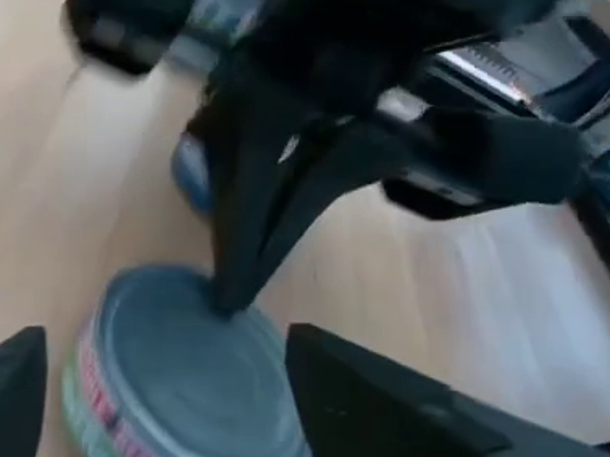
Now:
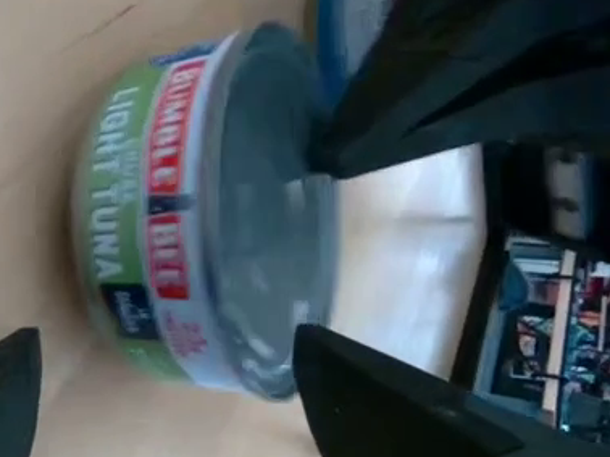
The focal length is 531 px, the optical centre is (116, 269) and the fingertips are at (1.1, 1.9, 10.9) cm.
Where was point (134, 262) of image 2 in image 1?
out of view
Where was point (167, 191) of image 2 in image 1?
[108, 413]
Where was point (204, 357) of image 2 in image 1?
out of view
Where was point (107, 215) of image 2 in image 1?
[94, 448]
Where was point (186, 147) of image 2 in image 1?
[98, 379]
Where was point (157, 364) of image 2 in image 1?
out of view
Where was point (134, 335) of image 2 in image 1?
out of view
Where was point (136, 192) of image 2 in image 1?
[97, 426]
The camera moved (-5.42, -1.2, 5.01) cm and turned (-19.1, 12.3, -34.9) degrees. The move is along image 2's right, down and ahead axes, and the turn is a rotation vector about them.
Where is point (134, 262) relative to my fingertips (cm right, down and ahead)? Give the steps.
Match in image 1: out of view, so can't triangulate
Estimated depth ≈ 11.2 cm
Right of the camera = (x - centre x) · depth / focal length = (134 - 116) · 11.2 / 531 = 0.4 cm
Down from the camera = (y - centre y) · depth / focal length = (262 - 269) · 11.2 / 531 = -0.1 cm
Offset = (right, down, depth) - fingertips = (0.4, -0.1, 11.2) - (1.1, 1.9, 10.9) = (-0.7, -2.0, 0.3) cm
Would closing now pinch that exact spot? maybe
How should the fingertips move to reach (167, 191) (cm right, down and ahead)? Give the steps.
Match in image 1: (108, 413)
Lens distortion: small
Corrected for the turn = (108, 413) rotated by (19.1, -12.3, 34.9) degrees = (-30, 179)
Disparity in x = -30 - 167 = -197 px
Pixels from centre = -30 - 116 = -146 px
Depth = (focal length · move right - pixels from centre · move ahead) / disparity = (531 · (-5.42) - (-146) · 5.01) / (-197) = (-2878.02 - (-731.46)) / (-197) = -2146.56 / (-197) = 10.9 cm
Right of the camera = (x - centre x) · depth / focal length = (167 - 116) · 10.9 / 531 = 1.0 cm
Down from the camera = (y - centre y) · depth / focal length = (191 - 269) · 10.9 / 531 = -1.6 cm
Offset = (right, down, depth) - fingertips = (1.0, -1.6, 10.9) - (1.1, 1.9, 10.9) = (-0.1, -3.5, 0.0) cm
Would closing now pinch that exact spot? no
